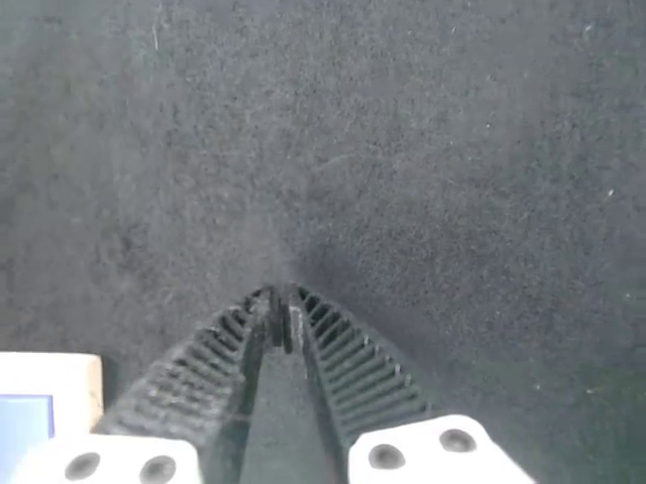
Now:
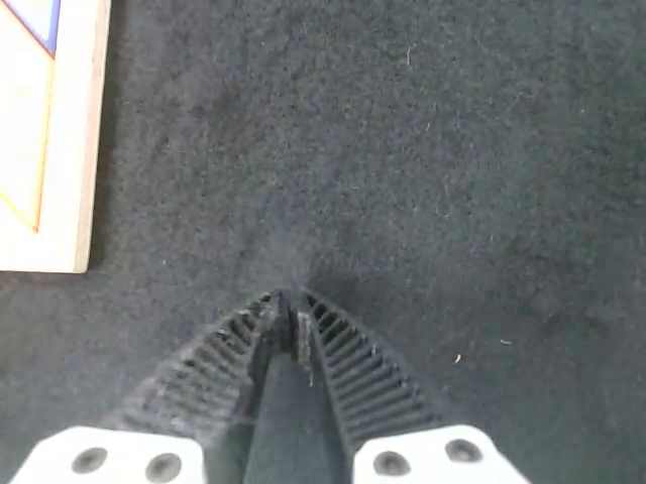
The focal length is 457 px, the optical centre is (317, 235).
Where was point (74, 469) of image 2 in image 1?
on the gripper
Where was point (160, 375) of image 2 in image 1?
on the gripper
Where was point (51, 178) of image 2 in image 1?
out of view
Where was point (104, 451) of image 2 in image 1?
on the gripper
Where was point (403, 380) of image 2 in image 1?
on the gripper
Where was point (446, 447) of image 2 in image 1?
on the gripper
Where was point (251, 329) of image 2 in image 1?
on the gripper
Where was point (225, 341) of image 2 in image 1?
on the gripper
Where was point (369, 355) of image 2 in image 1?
on the gripper
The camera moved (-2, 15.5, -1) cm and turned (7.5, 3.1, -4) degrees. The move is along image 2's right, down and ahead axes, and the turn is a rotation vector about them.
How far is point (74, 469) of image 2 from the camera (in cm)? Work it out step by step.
In image 1: it moves with the camera, so can't triangulate
Depth ≈ 7.2 cm
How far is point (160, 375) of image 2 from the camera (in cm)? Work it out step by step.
In image 1: it moves with the camera, so can't triangulate
Depth ≈ 9.3 cm
